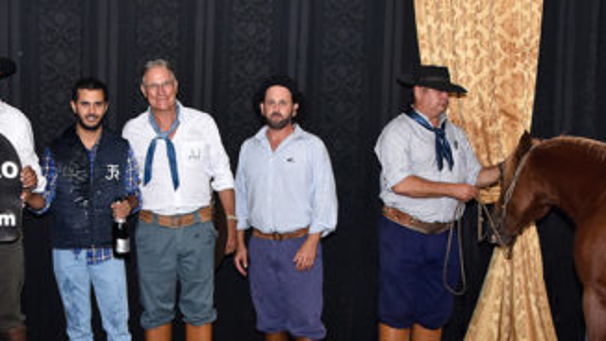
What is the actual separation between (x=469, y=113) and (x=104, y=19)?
82.7 inches

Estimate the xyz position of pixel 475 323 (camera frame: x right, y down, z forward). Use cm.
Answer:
(99, 88, 537)

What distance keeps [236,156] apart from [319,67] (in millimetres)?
682

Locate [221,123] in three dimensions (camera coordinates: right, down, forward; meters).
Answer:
(-0.46, -0.26, 5.12)

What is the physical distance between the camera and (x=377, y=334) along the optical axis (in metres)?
5.34

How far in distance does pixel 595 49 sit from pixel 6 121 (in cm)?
339

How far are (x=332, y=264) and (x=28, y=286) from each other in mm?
1720

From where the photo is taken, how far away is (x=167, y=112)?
4.51m

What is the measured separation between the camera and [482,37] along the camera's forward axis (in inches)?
212

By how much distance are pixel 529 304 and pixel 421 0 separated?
181cm

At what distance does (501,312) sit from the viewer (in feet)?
17.6

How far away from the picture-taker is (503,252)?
210 inches

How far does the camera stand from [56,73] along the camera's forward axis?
16.0 feet

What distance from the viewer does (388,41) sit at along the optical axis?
5347mm

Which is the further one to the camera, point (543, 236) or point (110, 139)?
point (543, 236)

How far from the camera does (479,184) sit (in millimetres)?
4900

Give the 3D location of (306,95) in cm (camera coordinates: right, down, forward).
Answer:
(1, -42, 522)

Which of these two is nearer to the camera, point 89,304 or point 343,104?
point 89,304

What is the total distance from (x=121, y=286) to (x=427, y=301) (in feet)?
5.18

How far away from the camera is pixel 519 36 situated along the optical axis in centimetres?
542

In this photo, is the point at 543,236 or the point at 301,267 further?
the point at 543,236
